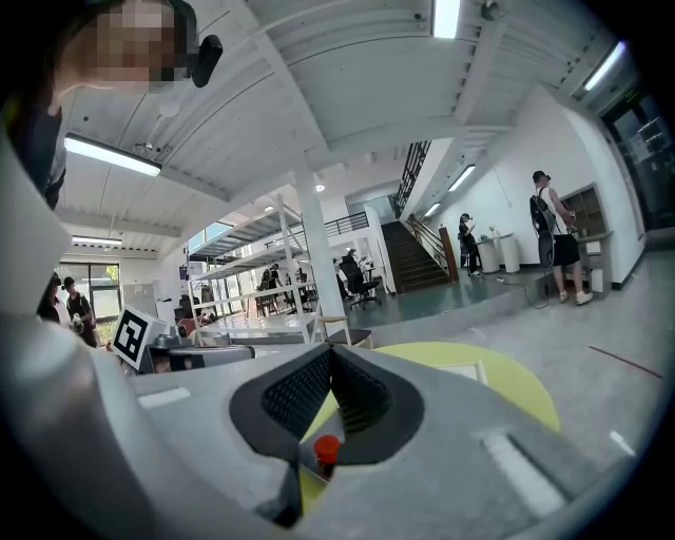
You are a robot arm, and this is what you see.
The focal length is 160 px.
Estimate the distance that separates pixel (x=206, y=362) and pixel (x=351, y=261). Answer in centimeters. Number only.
324.8
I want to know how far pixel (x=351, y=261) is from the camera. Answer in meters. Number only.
3.342
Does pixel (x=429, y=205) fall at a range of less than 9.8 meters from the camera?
Yes.
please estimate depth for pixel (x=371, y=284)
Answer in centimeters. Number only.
312.0
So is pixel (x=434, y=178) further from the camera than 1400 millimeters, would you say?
Yes.
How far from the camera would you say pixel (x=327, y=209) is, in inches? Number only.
278.8
